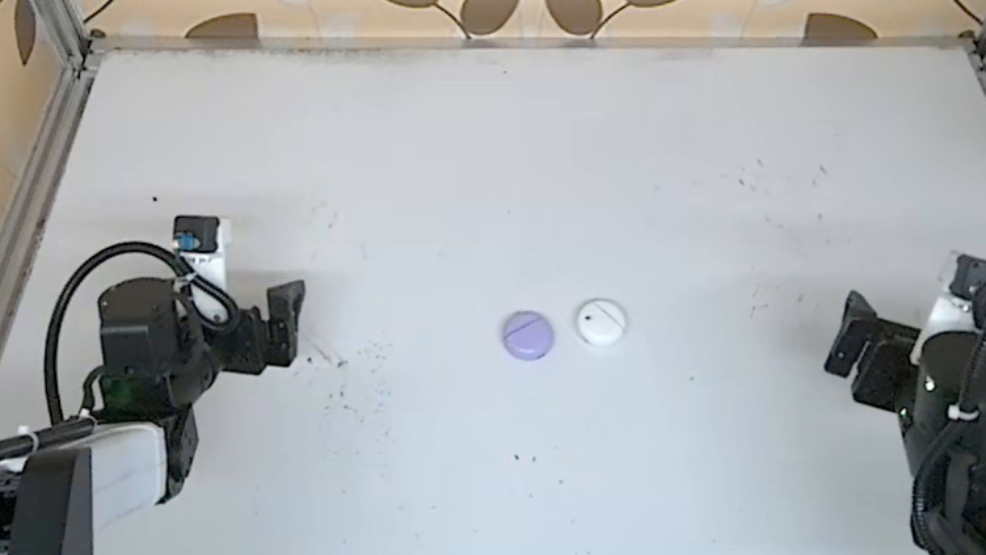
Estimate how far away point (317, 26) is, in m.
1.246
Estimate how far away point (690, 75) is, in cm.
120.5
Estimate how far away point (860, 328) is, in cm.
75.6
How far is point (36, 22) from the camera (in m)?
1.209
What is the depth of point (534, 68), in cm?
121.7
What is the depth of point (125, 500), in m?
0.610
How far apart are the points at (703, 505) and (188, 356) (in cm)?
47.2
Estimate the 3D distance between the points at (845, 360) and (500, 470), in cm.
32.1
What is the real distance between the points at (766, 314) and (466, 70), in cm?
46.8
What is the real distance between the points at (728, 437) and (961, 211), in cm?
39.3
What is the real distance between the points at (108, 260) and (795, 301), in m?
0.667
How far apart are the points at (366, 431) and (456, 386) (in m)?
0.095
